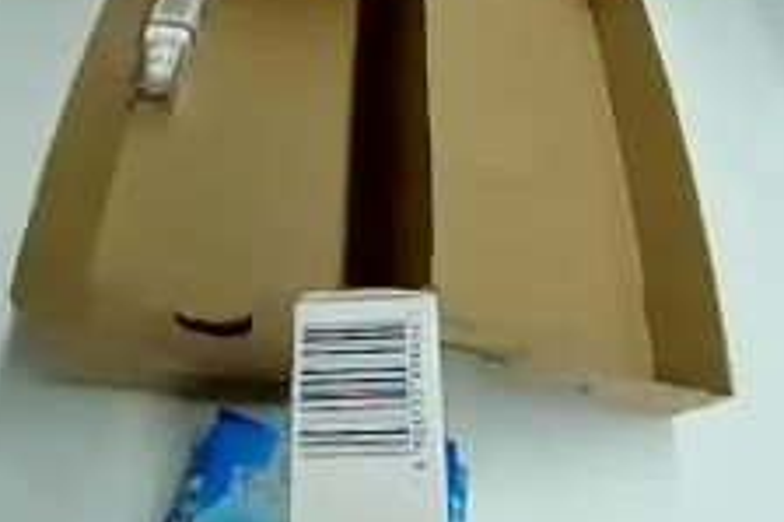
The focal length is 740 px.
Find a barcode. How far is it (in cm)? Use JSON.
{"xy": [358, 404], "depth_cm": 13.3}
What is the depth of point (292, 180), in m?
0.39
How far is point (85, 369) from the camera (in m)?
0.30
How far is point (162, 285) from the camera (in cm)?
34.7
